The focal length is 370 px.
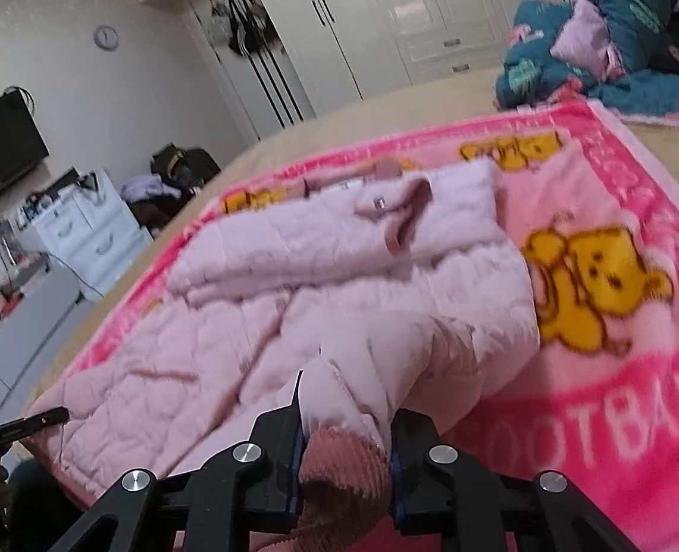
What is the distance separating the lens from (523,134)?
2.106 feet

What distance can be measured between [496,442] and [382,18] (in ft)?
9.264

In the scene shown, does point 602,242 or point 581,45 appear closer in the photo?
point 602,242

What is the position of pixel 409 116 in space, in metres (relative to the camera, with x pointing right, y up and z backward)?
(0.233, 0.542, -1.140)

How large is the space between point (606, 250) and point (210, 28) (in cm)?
382.1

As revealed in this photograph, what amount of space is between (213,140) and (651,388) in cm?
356.9

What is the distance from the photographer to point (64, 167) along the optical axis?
1.663 metres

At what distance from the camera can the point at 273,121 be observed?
3.471 meters

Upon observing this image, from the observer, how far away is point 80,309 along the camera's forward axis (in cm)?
134.1

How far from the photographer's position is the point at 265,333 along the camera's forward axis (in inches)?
15.62

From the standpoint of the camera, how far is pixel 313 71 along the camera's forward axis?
2.542 m

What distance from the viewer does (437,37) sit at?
7.229 ft

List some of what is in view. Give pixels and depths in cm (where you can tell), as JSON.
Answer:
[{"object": "blanket", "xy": [675, 408]}, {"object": "jacket", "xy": [288, 318], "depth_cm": 40.6}]

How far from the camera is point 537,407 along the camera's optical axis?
224mm

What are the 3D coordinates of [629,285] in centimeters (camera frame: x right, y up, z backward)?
(26.8, -0.5, -26.0)

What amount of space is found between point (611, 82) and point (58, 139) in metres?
2.621

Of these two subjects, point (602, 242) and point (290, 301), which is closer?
point (602, 242)
